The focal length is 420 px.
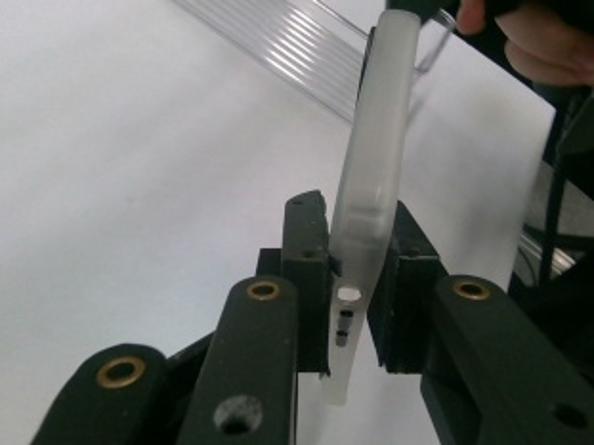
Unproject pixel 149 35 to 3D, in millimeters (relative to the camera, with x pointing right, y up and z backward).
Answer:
(-111, 141, -312)

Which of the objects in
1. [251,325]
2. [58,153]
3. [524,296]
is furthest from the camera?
[524,296]

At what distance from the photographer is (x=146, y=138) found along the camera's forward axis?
26.9 cm

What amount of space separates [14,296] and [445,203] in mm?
299

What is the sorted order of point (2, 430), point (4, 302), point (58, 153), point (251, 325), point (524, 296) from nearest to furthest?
point (251, 325) → point (2, 430) → point (4, 302) → point (58, 153) → point (524, 296)

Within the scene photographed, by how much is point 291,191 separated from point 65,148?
0.143m

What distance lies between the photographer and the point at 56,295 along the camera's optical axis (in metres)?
0.208

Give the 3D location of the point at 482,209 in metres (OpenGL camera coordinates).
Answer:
(0.158, 0.011, -0.353)

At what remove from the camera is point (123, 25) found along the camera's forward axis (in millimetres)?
306

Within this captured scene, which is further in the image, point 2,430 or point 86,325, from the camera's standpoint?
point 86,325

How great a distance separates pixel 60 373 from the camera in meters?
0.193

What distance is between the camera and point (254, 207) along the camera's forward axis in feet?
0.897

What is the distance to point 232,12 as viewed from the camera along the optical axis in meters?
0.354

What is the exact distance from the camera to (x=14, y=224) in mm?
216

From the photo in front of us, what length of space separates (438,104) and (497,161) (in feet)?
0.258

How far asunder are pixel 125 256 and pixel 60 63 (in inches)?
5.71

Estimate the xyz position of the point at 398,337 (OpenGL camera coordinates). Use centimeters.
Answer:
(2.1, -2.3, -8.4)

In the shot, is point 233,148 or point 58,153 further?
point 233,148

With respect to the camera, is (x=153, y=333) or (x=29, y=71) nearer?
(x=153, y=333)

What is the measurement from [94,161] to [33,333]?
0.340ft

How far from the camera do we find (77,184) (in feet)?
0.782

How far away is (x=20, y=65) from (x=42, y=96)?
0.090 feet

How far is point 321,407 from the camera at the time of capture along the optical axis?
228mm
